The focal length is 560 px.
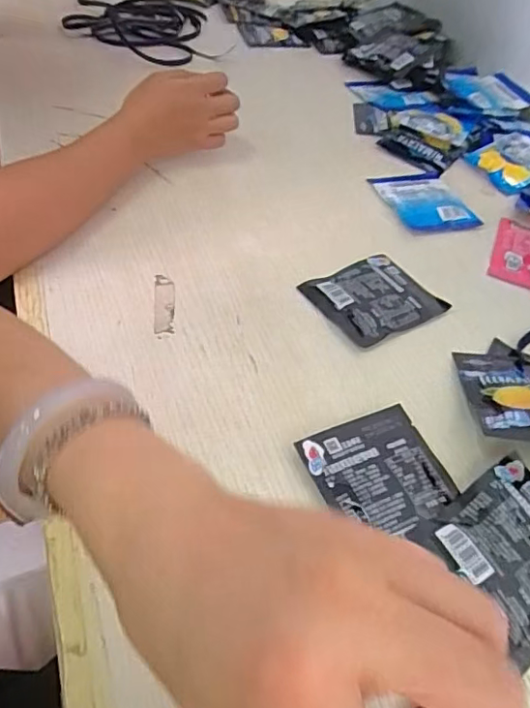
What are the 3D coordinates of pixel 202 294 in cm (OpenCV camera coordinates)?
(-5.4, -5.2, 47.8)

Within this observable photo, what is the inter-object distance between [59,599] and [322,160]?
532mm

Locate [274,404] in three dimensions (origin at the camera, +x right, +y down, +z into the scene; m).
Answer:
(0.006, 0.036, 0.415)

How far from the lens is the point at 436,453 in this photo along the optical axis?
39.8cm

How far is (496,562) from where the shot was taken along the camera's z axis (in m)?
0.343

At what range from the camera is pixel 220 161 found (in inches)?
24.16

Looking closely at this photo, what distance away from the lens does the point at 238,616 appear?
0.515 feet

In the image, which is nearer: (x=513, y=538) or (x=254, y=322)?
(x=513, y=538)

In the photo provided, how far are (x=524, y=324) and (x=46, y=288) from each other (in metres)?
0.413

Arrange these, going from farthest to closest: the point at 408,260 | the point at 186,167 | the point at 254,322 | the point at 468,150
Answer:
the point at 468,150 → the point at 186,167 → the point at 408,260 → the point at 254,322

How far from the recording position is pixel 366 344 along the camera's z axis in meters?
0.459

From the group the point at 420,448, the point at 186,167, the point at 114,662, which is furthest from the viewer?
the point at 186,167

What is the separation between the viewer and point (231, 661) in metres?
0.153

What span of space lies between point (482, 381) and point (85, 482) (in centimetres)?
32.6

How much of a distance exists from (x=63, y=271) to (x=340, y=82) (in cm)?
54.1

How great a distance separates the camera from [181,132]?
0.574m

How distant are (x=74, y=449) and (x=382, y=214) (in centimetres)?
45.9

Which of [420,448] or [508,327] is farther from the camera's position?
[508,327]

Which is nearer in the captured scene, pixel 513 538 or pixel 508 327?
pixel 513 538

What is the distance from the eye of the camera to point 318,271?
1.675 ft

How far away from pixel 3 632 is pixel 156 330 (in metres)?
0.273

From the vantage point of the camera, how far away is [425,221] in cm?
58.1

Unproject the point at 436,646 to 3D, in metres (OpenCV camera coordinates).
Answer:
(0.045, 0.077, 0.155)
